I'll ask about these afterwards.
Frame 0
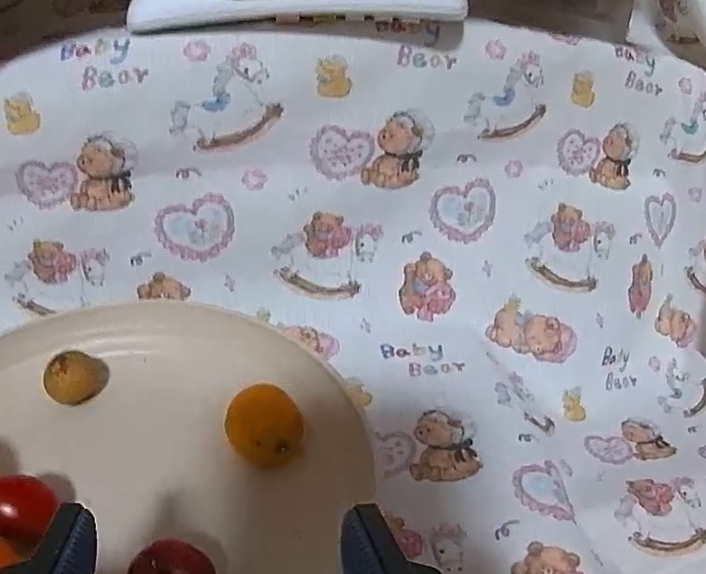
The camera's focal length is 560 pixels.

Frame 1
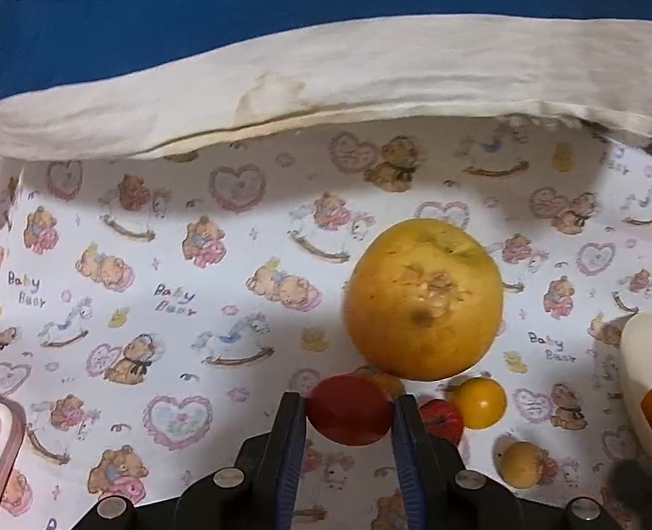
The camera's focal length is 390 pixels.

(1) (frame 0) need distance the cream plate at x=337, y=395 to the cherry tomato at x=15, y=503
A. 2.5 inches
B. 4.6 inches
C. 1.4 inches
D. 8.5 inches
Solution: B. 4.6 inches
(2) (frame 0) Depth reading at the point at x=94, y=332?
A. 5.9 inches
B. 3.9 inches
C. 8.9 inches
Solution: C. 8.9 inches
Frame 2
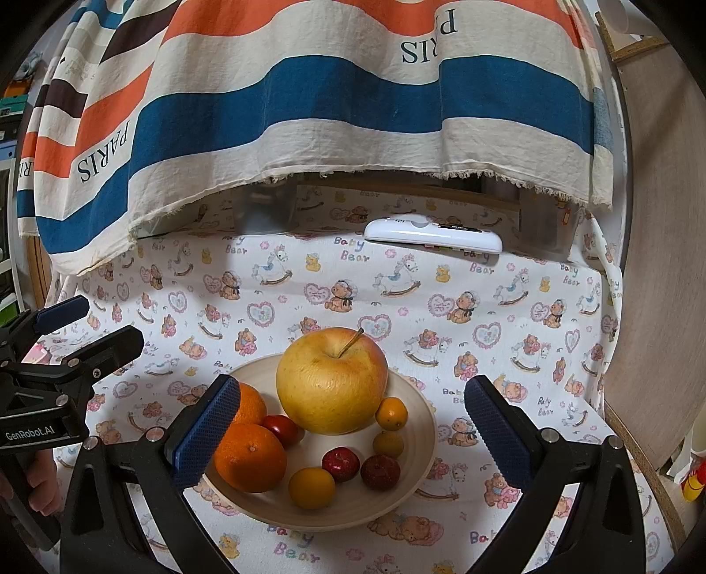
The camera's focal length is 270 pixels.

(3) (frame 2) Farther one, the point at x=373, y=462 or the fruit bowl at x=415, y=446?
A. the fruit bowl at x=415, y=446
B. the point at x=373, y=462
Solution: A. the fruit bowl at x=415, y=446
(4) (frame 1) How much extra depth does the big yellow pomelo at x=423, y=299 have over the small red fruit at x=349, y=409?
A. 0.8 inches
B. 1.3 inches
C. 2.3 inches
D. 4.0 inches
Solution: C. 2.3 inches
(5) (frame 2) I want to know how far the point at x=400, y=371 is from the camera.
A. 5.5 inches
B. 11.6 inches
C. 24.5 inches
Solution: B. 11.6 inches
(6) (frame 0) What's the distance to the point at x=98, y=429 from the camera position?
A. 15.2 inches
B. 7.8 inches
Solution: B. 7.8 inches
